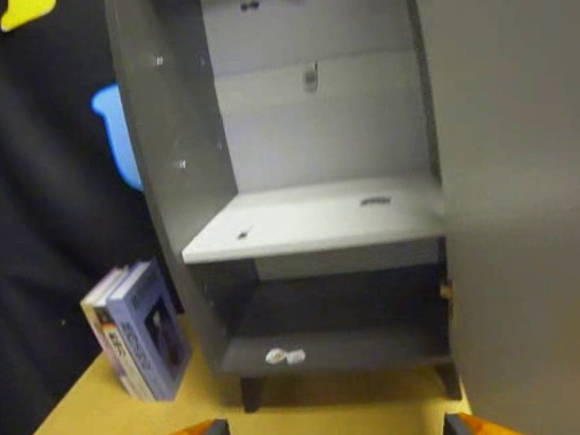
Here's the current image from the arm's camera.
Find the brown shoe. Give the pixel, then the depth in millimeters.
Brown shoe not found.
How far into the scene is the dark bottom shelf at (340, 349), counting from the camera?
596 millimeters.
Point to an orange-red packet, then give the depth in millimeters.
No orange-red packet visible.
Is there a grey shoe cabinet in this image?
Yes.
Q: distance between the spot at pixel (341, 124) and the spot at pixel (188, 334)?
566 millimeters.
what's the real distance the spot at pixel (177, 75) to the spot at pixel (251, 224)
271 millimeters.
